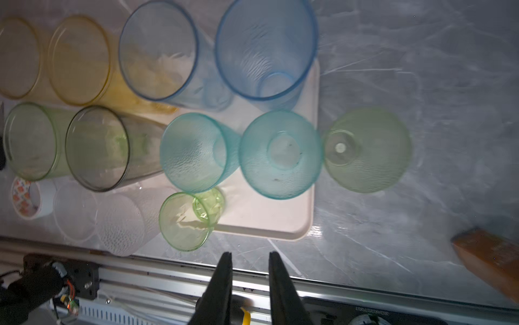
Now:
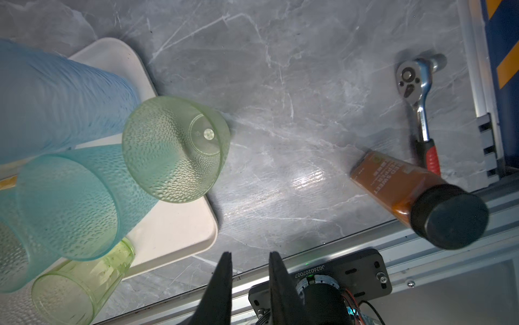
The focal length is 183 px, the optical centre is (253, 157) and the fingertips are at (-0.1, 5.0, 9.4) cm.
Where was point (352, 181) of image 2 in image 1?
[454, 247]
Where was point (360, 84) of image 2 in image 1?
[494, 167]
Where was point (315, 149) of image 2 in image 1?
[427, 202]
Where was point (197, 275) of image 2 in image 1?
[263, 260]
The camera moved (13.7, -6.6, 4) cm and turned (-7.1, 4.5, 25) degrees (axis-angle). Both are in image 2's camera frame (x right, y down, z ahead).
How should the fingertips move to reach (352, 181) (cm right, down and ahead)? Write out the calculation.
In image 1: (454, 247)
Lens distortion: small
Corrected for the turn = (454, 247) rotated by (7.1, -4.5, -25) degrees = (433, 136)
Disparity in x = 433 - 352 = 81 px
Pixels from centre = 433 - 253 = 180 px
Depth = (focal length * move right - pixels from centre * move ahead) / disparity = (183 * 13.7 - 180 * 4) / 81 = (2507.1 - 720) / 81 = 1787.1 / 81 = 22.1 cm
Right of the camera ~ 12.1 cm
Down from the camera ~ 2.8 cm
Offset = (right, down, depth) - fingertips = (12.1, 2.8, 22.1) - (-0.1, 5.0, 9.4) = (12.2, -2.2, 12.7) cm
Would the fingertips close on that exact spot? no
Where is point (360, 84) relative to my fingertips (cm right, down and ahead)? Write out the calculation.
In image 1: (494, 167)
Lens distortion: small
Corrected for the turn = (494, 167) rotated by (7.1, -4.5, -25) degrees = (444, 51)
Disparity in x = 444 - 360 = 84 px
Pixels from centre = 444 - 253 = 191 px
Depth = (focal length * move right - pixels from centre * move ahead) / disparity = (183 * 13.7 - 191 * 4) / 84 = (2507.1 - 764) / 84 = 1743.1 / 84 = 20.8 cm
Right of the camera ~ 12.3 cm
Down from the camera ~ -7.8 cm
Offset = (right, down, depth) - fingertips = (12.3, -7.8, 20.8) - (-0.1, 5.0, 9.4) = (12.4, -12.8, 11.4) cm
Would the fingertips close on that exact spot? no
